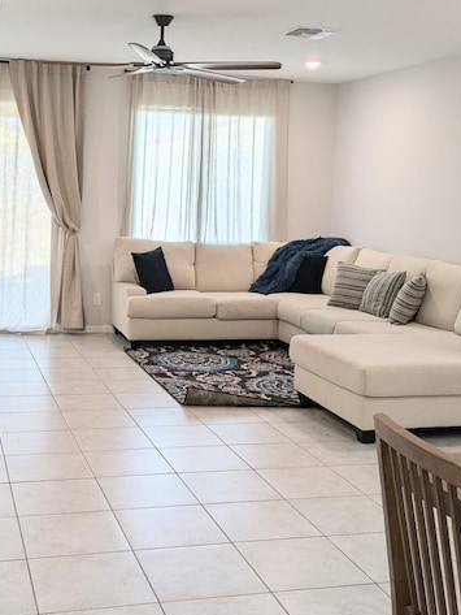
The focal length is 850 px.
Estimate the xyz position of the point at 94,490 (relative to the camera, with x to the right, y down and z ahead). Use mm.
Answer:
(-638, 854, 3974)

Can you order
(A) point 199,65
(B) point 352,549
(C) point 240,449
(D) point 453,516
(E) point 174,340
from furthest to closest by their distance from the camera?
(E) point 174,340 → (A) point 199,65 → (C) point 240,449 → (B) point 352,549 → (D) point 453,516

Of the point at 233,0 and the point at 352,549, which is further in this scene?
the point at 233,0

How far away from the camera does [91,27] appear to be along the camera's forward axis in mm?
6066

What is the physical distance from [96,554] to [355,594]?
979 mm

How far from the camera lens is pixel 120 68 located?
807cm

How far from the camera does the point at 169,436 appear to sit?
492 cm

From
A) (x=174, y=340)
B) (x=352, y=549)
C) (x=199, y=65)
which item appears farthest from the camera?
(x=174, y=340)

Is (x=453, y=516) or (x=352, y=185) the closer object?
(x=453, y=516)

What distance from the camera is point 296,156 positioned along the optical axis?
29.0ft

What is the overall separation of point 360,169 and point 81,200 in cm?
274

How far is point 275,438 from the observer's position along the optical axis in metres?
4.96

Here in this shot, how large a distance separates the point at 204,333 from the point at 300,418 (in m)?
2.28

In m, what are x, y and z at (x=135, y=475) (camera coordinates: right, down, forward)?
(-0.47, 0.83, 4.23)

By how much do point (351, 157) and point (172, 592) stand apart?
248 inches

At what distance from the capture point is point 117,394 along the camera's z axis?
5867 millimetres

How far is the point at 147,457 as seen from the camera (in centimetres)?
452

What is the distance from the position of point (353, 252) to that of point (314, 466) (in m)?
3.71

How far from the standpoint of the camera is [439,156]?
7.12m

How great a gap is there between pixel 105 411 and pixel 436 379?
203 cm

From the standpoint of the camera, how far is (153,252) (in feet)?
26.0

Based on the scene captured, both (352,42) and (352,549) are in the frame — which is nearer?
(352,549)

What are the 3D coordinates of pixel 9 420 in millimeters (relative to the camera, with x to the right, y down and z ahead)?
(-1327, 679, 5074)
